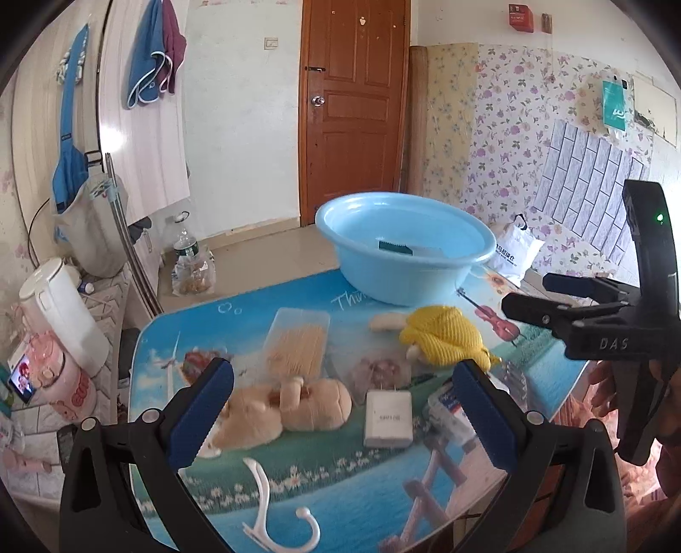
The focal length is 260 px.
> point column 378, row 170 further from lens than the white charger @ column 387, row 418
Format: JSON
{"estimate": true}
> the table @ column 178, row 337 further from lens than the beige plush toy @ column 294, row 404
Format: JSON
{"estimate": true}
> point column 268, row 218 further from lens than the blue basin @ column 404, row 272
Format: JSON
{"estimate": true}
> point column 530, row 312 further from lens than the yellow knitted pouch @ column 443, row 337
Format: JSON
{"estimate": false}
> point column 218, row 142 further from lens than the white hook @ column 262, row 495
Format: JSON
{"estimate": true}
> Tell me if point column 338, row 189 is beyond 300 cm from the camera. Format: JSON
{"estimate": false}
